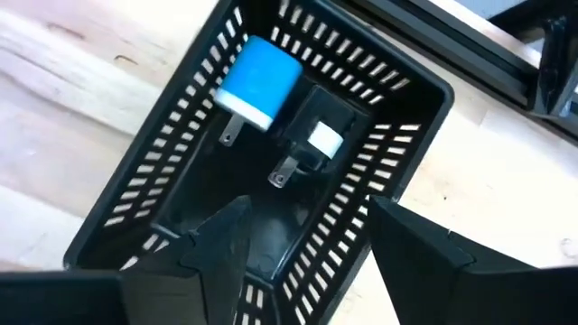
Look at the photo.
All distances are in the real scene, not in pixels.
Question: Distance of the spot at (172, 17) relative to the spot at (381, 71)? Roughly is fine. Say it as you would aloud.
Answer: one hundred twenty-four millimetres

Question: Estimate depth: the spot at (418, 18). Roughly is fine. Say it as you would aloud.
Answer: one hundred seventy-six millimetres

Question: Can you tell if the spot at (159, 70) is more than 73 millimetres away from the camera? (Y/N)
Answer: Y

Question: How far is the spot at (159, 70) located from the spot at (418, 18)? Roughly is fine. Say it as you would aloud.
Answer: one hundred fifty-seven millimetres

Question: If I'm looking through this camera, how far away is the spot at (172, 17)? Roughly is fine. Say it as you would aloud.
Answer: one hundred seventy-two millimetres

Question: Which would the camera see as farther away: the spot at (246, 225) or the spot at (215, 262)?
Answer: the spot at (246, 225)

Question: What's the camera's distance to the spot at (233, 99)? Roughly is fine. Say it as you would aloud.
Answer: one hundred forty-four millimetres

